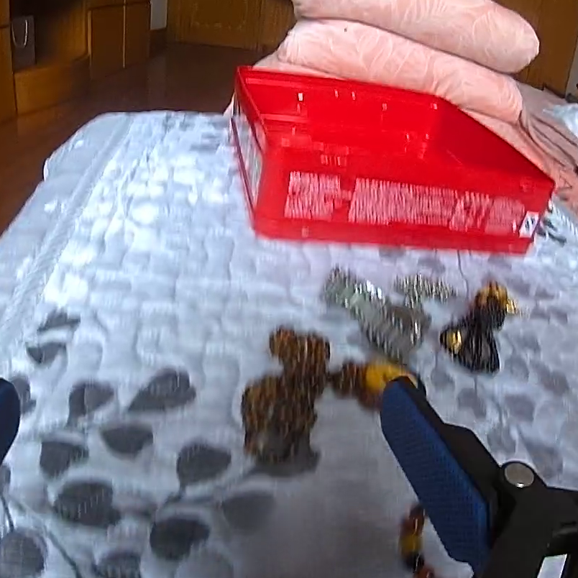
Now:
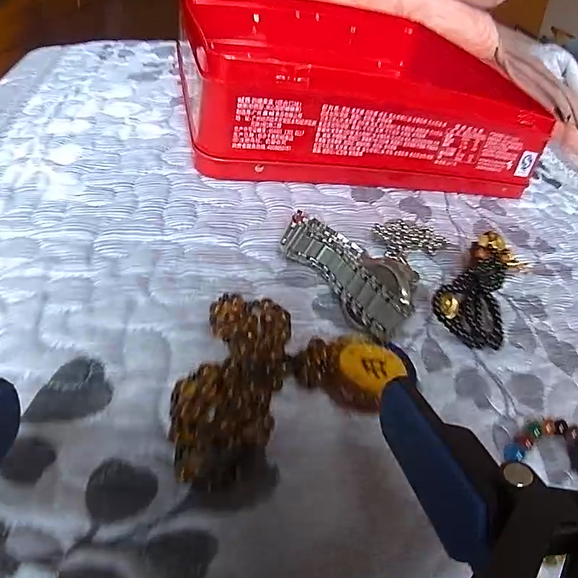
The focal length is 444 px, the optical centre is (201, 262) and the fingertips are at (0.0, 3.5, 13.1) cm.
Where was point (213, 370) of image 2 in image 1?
[273, 380]
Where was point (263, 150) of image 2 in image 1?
[309, 218]
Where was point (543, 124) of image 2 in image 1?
[543, 190]
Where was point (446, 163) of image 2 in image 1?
[459, 227]
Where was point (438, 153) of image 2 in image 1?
[451, 219]
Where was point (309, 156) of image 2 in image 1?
[346, 222]
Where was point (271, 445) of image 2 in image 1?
[314, 433]
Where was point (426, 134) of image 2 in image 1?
[441, 203]
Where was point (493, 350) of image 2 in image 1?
[491, 375]
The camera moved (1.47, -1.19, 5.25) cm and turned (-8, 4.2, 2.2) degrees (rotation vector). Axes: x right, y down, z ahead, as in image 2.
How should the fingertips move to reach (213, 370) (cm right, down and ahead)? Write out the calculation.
Match in image 1: (273, 380)
Lens distortion: small
Without the rotation = (273, 380) rotated by (8, -4.2, -2.2) degrees = (242, 313)
Parallax in y = 313 - 370 = -57 px
Pixels from centre = 313 - 262 = 51 px
Depth = (focal length * move down - pixels from centre * move ahead) / parallax = (444 * (-1.19) - 51 * 5.25) / (-57) = (-528.36 - 267.75) / (-57) = -796.11 / (-57) = 14.0 cm
Right of the camera = (x - centre x) * depth / focal length = (213 - 201) * 14.0 / 444 = 0.4 cm
Down from the camera = (y - centre y) * depth / focal length = (370 - 262) * 14.0 / 444 = 3.4 cm
From the fingertips = (right, down, depth) - fingertips = (0.4, 3.4, 14.0) - (0.0, 3.5, 13.1) = (0.4, -0.1, 0.9) cm
If I closed now, would that point be between the fingertips? maybe
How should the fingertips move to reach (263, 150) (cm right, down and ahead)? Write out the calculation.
Match in image 1: (309, 218)
Lens distortion: too large to triangulate
Depth ≈ 22.1 cm
Right of the camera ≈ 3.2 cm
Down from the camera ≈ -5.8 cm
From the fingertips = (right, down, depth) - fingertips = (3.2, -5.8, 22.1) - (0.0, 3.5, 13.1) = (3.2, -9.3, 9.0) cm
If I closed now, would that point be between the fingertips? no
